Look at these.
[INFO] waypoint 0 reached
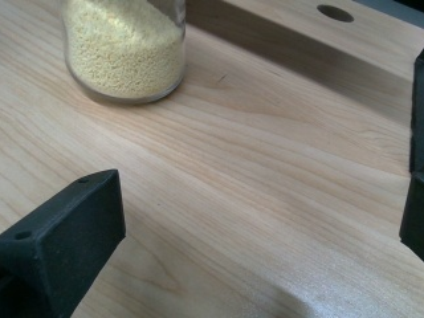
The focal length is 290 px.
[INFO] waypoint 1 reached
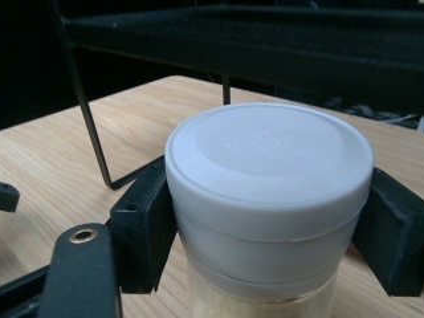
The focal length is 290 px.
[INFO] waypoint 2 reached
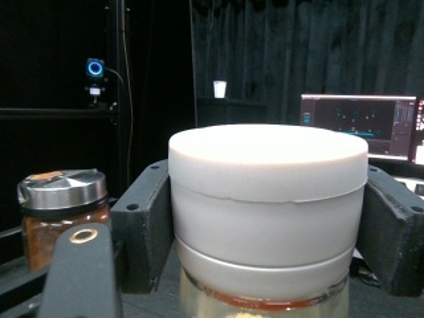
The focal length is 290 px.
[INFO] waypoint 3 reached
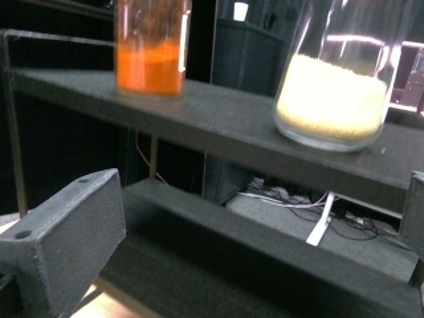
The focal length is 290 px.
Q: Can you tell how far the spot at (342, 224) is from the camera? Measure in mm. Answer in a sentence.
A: The spot at (342, 224) has a depth from the camera of 1705 mm.
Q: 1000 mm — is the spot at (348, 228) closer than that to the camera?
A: no
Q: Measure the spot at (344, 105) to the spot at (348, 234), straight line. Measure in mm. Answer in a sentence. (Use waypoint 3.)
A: The 3D distance between the spot at (344, 105) and the spot at (348, 234) comes to 1690 mm.
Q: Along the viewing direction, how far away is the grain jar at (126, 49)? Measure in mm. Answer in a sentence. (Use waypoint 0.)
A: The camera depth at the grain jar at (126, 49) is 92 mm.
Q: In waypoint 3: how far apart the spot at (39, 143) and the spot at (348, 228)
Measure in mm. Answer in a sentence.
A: In the real scene, the spot at (39, 143) and the spot at (348, 228) are separated by 1616 mm, point to point.
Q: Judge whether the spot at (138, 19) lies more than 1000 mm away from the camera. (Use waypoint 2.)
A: yes
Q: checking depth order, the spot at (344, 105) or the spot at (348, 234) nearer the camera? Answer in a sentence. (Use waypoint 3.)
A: Comparing how far the spot at (344, 105) and the spot at (348, 234) are from the camera, the nearer is the spot at (344, 105).
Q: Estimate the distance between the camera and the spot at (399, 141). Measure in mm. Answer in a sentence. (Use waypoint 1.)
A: The z-distance from the camera to the spot at (399, 141) is 208 mm.
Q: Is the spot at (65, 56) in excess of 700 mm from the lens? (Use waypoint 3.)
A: yes
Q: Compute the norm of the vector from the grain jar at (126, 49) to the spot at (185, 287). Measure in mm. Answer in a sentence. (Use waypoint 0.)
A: The vector from the grain jar at (126, 49) to the spot at (185, 287) has a length of 71 mm.
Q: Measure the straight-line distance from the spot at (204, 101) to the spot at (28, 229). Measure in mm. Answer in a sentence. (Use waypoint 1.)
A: distance from the spot at (204, 101) to the spot at (28, 229) is roughly 198 mm
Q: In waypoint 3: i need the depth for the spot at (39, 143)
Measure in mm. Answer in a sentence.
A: The camera sees the spot at (39, 143) at a depth of 1046 mm.
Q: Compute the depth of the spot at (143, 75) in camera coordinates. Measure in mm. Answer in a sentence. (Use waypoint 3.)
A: The image puts the spot at (143, 75) at a depth of 229 mm.
